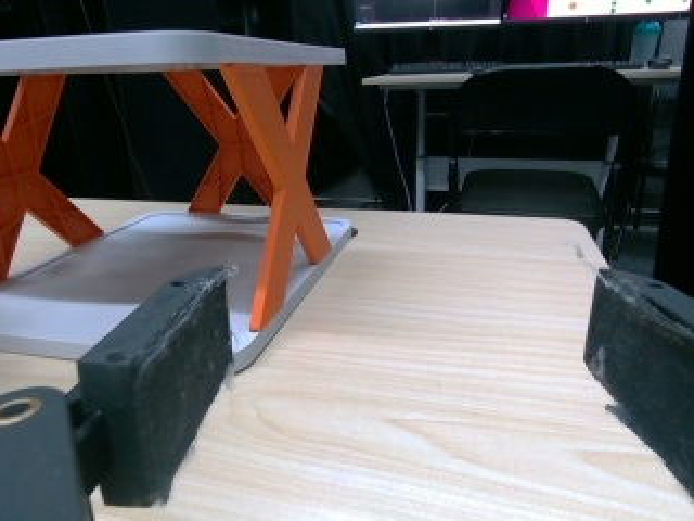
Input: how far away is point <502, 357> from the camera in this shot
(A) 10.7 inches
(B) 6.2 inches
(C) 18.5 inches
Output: A
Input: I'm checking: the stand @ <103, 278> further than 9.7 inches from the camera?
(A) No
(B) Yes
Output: B
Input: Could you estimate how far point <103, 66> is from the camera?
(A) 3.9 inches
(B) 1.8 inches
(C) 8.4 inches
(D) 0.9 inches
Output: C
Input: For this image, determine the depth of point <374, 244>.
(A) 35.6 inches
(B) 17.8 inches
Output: B
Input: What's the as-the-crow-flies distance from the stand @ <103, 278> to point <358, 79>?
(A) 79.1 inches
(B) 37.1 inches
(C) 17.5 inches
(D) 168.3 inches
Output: A
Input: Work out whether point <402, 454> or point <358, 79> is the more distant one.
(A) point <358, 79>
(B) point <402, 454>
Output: A
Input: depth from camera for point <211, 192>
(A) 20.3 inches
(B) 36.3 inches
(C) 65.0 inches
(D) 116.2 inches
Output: A
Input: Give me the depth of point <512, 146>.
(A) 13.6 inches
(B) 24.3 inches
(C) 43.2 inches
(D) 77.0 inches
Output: D
